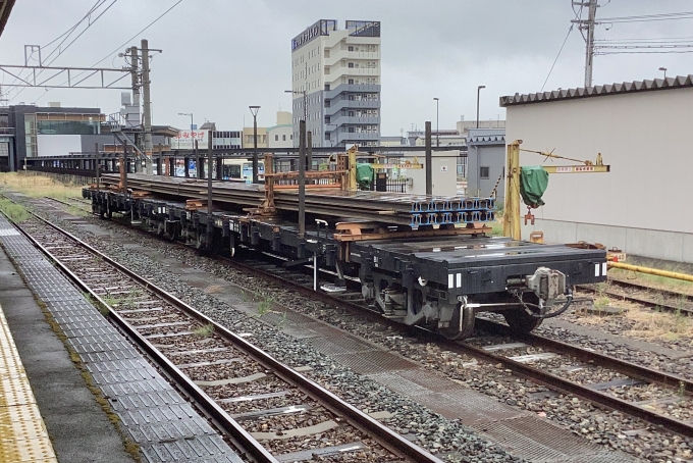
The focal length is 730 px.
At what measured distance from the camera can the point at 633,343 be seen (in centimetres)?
987

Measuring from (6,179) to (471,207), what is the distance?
68033mm

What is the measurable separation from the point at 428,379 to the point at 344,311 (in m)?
4.05

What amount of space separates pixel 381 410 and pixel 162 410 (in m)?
2.09

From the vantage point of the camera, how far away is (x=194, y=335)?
34.1 ft

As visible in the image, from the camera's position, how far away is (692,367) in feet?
28.2

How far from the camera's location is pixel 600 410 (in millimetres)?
7168

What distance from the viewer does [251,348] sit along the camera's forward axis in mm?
9227

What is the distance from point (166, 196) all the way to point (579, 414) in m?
20.4

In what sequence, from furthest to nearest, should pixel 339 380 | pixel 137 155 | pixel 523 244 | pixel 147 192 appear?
1. pixel 137 155
2. pixel 147 192
3. pixel 523 244
4. pixel 339 380

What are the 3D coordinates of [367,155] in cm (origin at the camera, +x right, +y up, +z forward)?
(59, 216, 2064)

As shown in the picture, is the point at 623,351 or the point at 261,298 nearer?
the point at 623,351

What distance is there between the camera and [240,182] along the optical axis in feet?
87.1

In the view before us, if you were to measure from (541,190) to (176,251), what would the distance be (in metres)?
10.4

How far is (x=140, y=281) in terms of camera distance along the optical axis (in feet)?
48.7

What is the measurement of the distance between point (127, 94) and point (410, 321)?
40.9 metres

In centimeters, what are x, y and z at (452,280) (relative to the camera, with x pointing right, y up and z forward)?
(126, -59, 861)

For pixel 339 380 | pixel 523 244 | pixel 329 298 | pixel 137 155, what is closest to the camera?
pixel 339 380

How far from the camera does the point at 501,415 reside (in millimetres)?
7012

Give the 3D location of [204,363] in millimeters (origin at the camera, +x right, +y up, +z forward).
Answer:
(-1745, -1620, 8898)

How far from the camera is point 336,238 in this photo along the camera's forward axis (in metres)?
10.9

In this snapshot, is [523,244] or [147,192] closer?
[523,244]

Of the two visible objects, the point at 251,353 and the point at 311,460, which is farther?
the point at 251,353
